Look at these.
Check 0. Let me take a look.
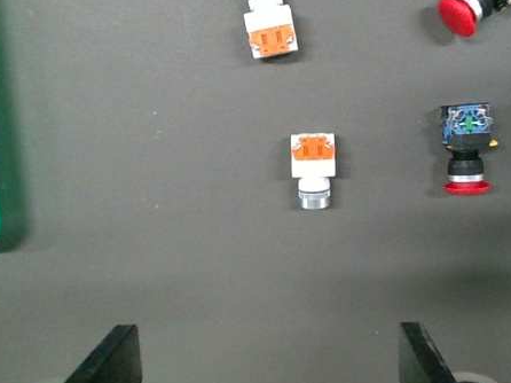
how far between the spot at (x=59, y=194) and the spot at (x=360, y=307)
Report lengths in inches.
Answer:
About 12.0 in.
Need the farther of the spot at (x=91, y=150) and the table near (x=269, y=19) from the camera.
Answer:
The spot at (x=91, y=150).
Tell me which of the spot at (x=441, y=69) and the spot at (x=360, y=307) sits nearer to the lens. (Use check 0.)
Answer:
The spot at (x=441, y=69).
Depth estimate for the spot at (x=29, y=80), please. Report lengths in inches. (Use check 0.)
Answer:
About 16.1 in.
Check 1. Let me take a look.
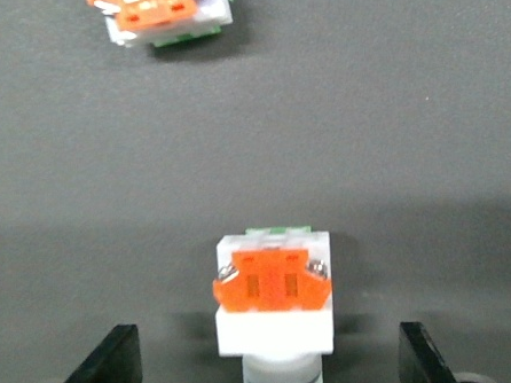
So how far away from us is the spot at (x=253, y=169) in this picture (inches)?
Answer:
About 6.4 in.
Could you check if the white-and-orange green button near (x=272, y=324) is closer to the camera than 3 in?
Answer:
No.
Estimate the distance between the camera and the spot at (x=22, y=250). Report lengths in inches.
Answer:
About 7.1 in.
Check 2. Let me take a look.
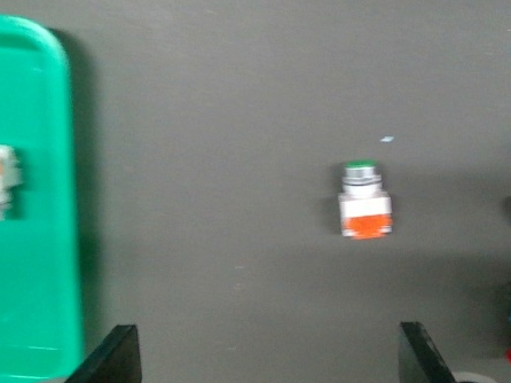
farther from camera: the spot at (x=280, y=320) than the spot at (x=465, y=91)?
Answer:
Yes.
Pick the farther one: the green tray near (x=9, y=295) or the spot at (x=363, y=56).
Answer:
The green tray near (x=9, y=295).
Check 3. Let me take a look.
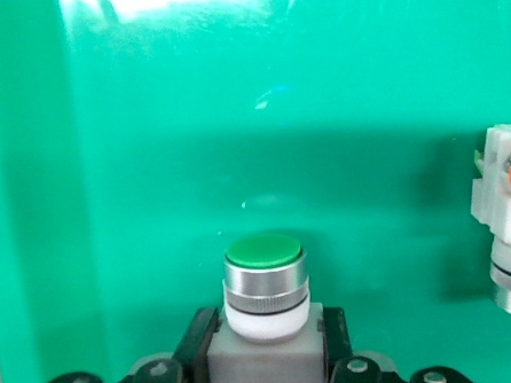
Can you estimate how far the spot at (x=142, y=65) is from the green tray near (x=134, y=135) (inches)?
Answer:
About 0.9 in.
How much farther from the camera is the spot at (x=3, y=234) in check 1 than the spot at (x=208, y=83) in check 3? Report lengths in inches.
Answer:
1.0 in.
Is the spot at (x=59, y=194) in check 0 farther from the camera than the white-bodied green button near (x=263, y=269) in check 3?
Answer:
Yes.
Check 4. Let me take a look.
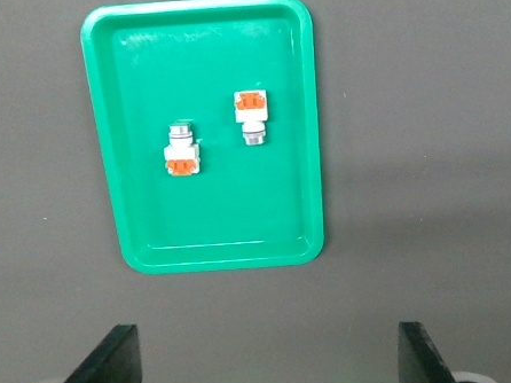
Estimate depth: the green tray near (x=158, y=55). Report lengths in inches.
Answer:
About 21.4 in.
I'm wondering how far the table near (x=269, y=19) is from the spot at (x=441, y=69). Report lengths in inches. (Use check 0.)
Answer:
About 6.0 in.
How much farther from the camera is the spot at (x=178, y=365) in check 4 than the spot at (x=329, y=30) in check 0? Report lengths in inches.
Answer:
12.0 in.
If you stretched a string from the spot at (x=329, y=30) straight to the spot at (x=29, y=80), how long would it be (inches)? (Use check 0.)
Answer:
About 10.5 in.
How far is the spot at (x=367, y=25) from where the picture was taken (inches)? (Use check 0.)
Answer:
About 14.3 in.
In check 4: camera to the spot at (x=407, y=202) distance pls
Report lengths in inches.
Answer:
About 22.6 in.
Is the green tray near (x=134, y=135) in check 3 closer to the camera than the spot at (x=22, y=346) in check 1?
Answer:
Yes.
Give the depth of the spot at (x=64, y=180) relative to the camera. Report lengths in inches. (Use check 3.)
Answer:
About 6.4 in.
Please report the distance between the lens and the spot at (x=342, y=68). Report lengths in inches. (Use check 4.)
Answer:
About 20.9 in.
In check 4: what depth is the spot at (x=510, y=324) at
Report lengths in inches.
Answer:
About 24.3 in.
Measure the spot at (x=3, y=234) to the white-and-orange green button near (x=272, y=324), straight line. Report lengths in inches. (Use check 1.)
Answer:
About 4.4 in.
